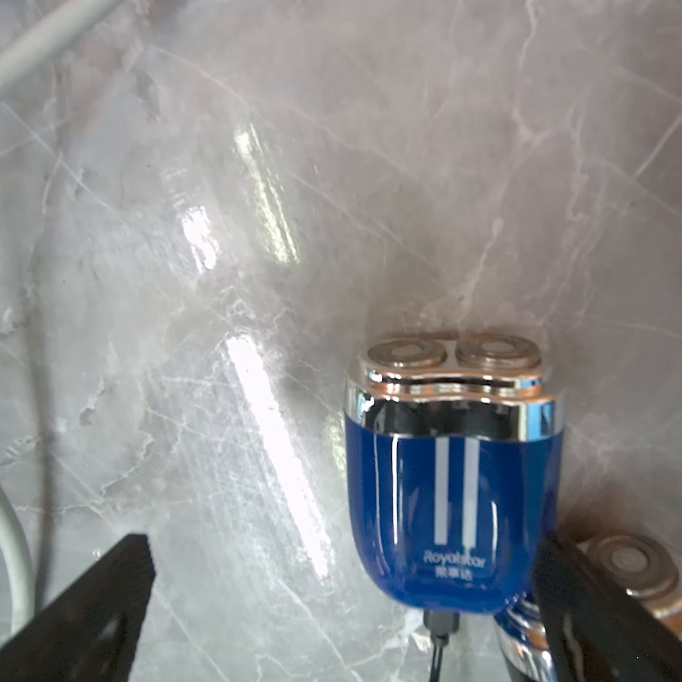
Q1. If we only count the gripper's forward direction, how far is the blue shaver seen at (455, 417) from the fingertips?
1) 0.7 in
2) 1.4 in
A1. 1)

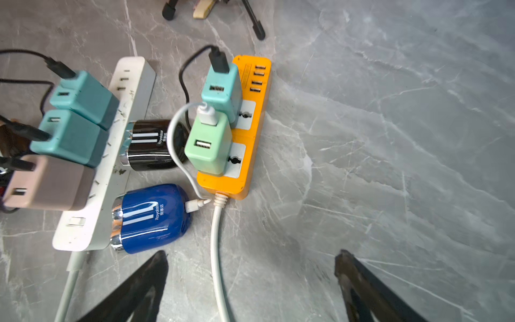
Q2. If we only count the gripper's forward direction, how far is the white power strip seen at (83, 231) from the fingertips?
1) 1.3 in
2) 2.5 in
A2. 2)

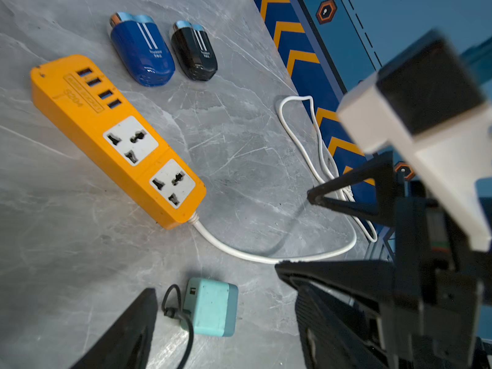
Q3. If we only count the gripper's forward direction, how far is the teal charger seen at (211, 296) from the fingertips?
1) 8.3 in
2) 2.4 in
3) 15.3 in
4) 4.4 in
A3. 2)

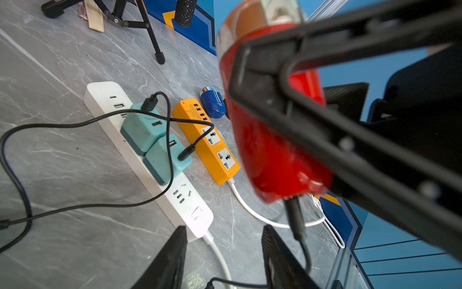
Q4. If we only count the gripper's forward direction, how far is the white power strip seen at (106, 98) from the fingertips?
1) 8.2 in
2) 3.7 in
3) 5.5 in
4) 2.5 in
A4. 3)

